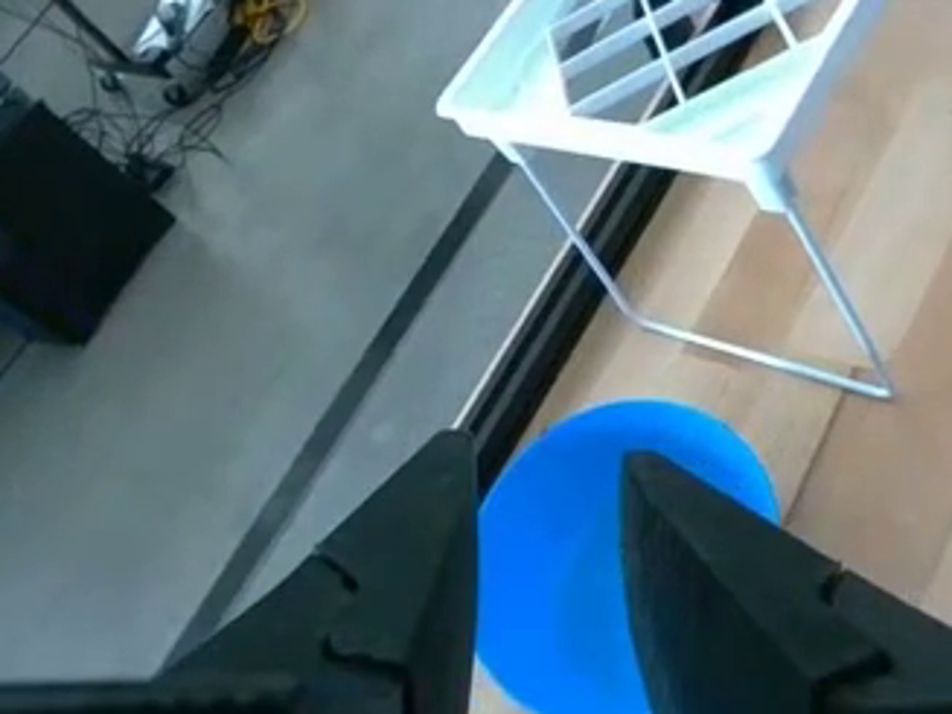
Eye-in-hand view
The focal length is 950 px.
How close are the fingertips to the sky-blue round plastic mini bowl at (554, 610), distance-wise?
28 cm.
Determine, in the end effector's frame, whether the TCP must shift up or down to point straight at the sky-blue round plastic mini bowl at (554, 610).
Down.
